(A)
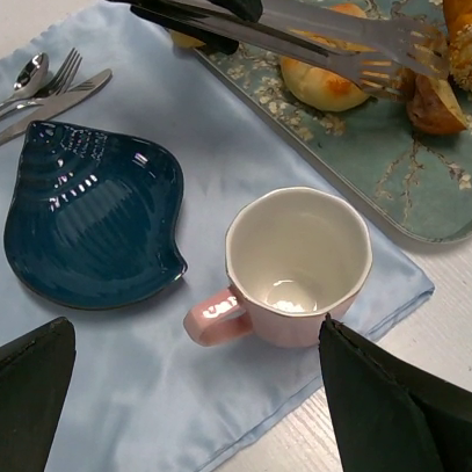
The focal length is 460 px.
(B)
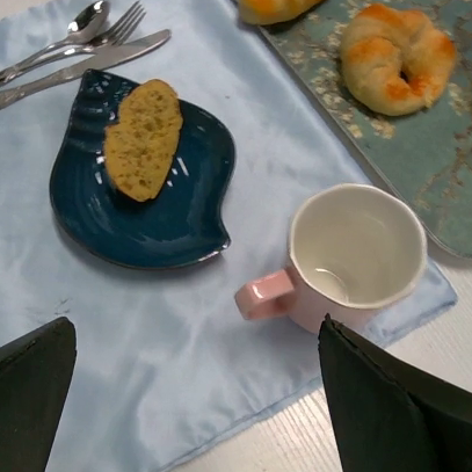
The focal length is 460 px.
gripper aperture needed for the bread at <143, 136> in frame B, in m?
0.062 m.
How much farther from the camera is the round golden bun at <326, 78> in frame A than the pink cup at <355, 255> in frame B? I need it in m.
0.063 m.
